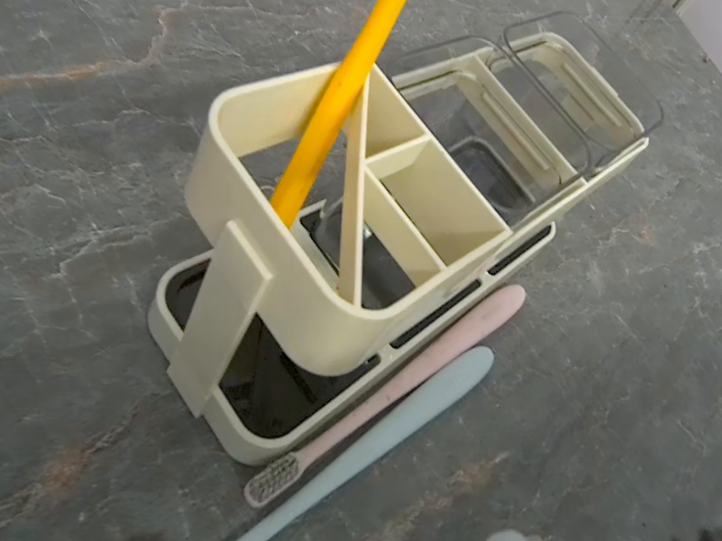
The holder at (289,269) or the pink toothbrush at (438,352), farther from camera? pink toothbrush
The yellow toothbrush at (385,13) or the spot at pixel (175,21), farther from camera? spot at pixel (175,21)
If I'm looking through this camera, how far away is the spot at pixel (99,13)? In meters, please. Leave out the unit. 0.33
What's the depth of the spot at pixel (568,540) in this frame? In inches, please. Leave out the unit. 11
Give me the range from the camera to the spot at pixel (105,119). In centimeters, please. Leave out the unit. 30
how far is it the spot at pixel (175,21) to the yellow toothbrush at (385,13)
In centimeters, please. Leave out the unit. 20
